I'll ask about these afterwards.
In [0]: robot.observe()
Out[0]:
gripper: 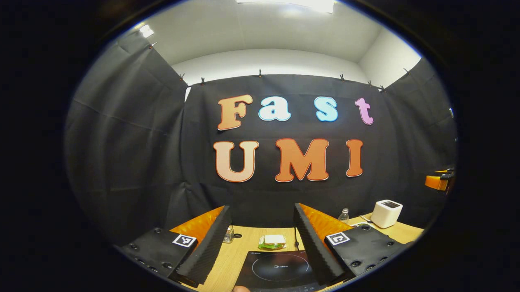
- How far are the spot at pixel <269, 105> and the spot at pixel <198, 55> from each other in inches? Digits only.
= 77.6
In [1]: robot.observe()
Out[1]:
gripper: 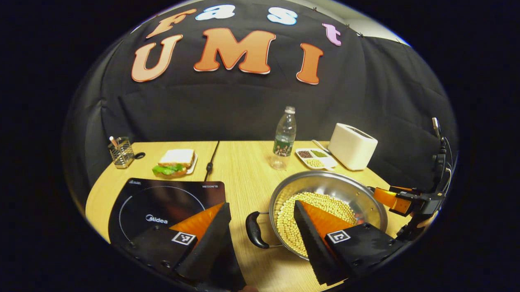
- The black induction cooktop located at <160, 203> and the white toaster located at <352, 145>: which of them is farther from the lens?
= white toaster
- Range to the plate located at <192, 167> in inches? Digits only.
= 15.1
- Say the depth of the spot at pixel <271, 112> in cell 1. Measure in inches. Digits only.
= 26.8
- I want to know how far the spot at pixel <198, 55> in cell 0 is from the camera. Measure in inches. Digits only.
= 63.5
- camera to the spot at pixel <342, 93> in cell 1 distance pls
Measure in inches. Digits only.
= 28.5
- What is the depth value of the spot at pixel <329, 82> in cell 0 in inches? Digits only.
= 40.9
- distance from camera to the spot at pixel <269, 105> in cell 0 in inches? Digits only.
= 40.3
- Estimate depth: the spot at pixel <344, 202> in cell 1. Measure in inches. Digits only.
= 11.0
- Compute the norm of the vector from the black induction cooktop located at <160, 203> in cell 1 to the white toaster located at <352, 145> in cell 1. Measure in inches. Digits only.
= 26.8
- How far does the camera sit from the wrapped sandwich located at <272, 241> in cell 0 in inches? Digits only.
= 19.3
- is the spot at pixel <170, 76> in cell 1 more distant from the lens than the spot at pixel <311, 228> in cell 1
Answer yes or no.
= Yes.
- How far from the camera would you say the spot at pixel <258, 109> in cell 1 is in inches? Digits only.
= 25.7
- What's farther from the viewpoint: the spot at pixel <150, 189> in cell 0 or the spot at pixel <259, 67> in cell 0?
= spot at pixel <259, 67> in cell 0
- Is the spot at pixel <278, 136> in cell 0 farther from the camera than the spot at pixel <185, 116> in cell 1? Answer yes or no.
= Yes.
